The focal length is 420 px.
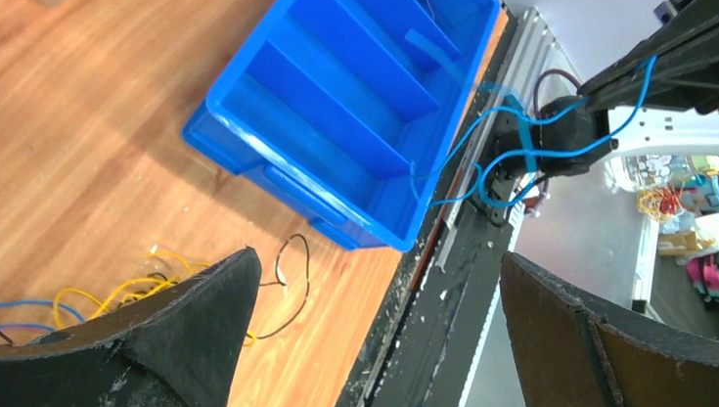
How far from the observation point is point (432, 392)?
45.8 cm

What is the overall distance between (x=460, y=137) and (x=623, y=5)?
0.382 meters

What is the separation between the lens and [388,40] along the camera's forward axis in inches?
19.39

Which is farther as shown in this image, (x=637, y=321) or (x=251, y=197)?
(x=251, y=197)

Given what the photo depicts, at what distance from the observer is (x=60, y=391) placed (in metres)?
0.058

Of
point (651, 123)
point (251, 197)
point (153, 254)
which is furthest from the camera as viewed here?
point (651, 123)

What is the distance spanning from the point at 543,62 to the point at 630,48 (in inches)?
6.03

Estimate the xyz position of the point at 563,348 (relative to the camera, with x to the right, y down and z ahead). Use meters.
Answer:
(0.048, 0.034, 0.095)

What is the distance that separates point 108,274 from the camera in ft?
0.998

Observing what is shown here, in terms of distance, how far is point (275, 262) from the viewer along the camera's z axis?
14.92 inches

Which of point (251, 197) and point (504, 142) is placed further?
point (504, 142)

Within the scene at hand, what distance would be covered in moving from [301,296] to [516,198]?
34.9 cm

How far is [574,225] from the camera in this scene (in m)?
0.698

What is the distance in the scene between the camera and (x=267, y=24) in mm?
307

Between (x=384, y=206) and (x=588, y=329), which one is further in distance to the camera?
(x=384, y=206)

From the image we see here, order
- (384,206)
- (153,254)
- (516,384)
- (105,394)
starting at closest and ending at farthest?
(105,394), (153,254), (384,206), (516,384)

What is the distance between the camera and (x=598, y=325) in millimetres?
82

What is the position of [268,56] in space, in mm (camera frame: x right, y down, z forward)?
(-73, -120, 350)

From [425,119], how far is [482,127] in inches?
6.66

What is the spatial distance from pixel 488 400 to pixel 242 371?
322 mm

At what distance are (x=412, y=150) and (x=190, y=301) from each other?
362 mm

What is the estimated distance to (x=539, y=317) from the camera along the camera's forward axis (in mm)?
110

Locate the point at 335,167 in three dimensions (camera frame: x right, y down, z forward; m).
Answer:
(-0.023, -0.035, 0.423)
